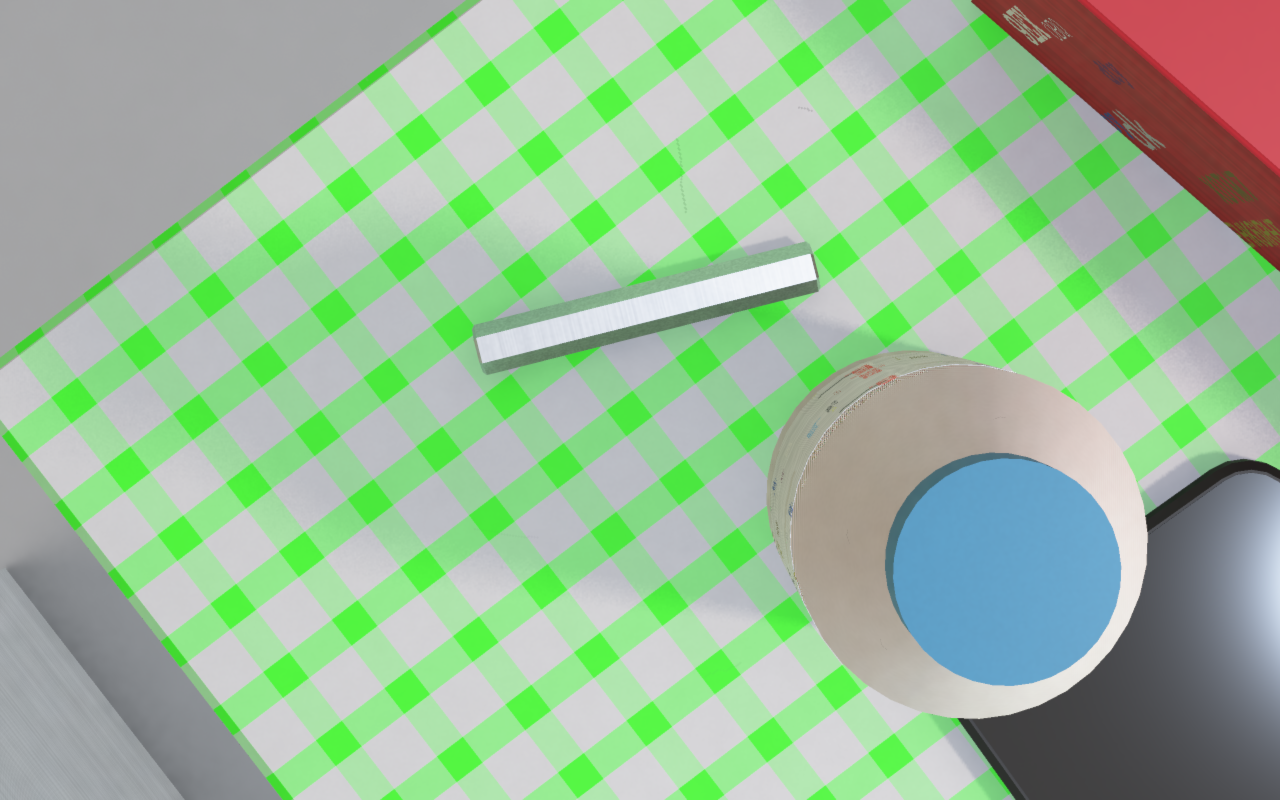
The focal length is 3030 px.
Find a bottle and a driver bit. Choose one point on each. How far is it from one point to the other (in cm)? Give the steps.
Bottle: pixel (957, 531), depth ~ 39.8 cm
Driver bit: pixel (646, 308), depth ~ 52.7 cm
Gap across the image ~ 5.2 cm
Depth gap = 52.7 - 39.8 = 12.9 cm
Total distance = sqrt(gap across the image**2 + depth gap**2) = sqrt(5.2**2 + 12.9**2) = 13.9 cm
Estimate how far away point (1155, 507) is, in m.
0.54
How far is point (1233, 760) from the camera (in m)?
0.53
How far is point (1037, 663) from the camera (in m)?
0.40
